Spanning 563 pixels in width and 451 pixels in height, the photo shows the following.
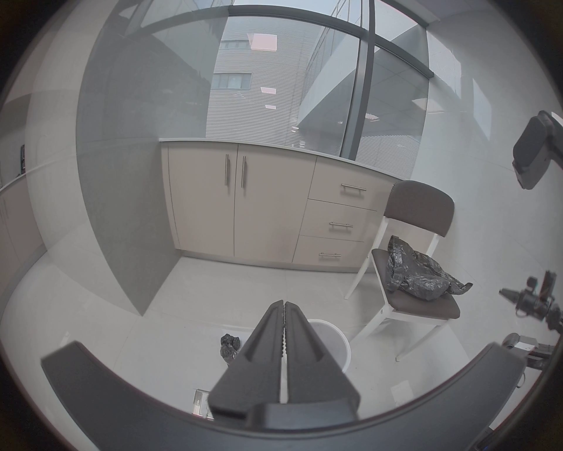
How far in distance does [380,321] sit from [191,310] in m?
0.871

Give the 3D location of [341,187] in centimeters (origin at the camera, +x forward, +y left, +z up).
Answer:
(74.9, -31.2, 20.1)

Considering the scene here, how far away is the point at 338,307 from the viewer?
0.841 meters

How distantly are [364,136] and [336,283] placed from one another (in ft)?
3.876

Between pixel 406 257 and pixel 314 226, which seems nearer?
pixel 406 257

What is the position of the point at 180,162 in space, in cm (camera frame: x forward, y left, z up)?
(64.4, 50.8, 31.6)

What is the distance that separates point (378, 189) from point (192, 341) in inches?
48.35

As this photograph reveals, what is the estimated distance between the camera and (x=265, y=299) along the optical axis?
83.0 cm

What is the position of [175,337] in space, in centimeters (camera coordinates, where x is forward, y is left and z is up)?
(51.3, 49.3, -52.1)

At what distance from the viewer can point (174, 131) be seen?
652mm

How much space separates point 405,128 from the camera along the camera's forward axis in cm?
100.5

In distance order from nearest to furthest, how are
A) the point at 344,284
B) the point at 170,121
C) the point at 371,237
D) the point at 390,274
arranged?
the point at 390,274, the point at 170,121, the point at 371,237, the point at 344,284

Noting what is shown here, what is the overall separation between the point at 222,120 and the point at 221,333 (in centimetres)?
142.1

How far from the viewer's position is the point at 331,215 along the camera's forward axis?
0.829 metres

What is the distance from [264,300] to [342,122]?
1445mm

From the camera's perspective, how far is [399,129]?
1009 mm

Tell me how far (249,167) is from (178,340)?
884 mm

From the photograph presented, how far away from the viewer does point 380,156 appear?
112.5 centimetres

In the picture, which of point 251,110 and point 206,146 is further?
point 251,110

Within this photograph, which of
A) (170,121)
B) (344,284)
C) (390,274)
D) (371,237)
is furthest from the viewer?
(344,284)

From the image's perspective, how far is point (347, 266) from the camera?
40.71 inches

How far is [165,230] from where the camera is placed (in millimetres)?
760
